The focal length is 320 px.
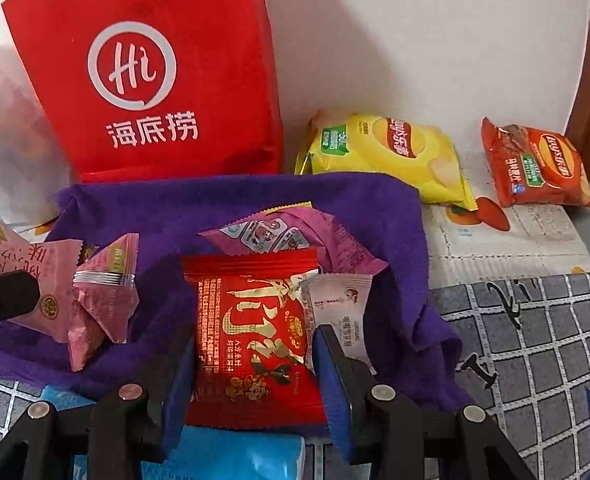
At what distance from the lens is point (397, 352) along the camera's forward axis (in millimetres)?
192

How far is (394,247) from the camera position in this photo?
0.235 m

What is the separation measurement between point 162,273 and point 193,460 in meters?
0.173

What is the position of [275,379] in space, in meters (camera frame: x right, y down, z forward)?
(-0.006, 0.047, 0.099)

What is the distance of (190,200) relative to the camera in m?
0.294

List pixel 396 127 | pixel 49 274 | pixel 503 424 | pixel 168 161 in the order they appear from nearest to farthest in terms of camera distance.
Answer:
pixel 49 274, pixel 503 424, pixel 168 161, pixel 396 127

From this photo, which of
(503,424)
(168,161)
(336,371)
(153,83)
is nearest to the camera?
(336,371)

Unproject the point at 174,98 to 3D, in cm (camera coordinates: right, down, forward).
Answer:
(-9.8, -12.1, 23.3)

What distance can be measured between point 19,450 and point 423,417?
10.3 centimetres

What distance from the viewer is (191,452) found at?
11.4cm

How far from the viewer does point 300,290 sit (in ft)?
0.390

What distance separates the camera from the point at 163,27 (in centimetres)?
18.5

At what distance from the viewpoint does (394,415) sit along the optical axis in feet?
0.218

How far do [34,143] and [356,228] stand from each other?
35.8cm

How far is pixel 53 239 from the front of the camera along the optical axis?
9.68 inches

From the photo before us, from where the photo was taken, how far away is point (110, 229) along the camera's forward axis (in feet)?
0.936

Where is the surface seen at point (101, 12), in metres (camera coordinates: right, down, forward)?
(-0.144, -0.184, 0.164)

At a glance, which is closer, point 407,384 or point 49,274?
point 49,274

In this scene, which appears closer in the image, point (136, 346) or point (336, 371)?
point (336, 371)

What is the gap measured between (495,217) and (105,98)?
412 millimetres

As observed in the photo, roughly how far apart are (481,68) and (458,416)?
406 millimetres

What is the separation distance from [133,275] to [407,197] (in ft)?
0.750

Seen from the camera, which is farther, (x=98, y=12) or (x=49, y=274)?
(x=98, y=12)
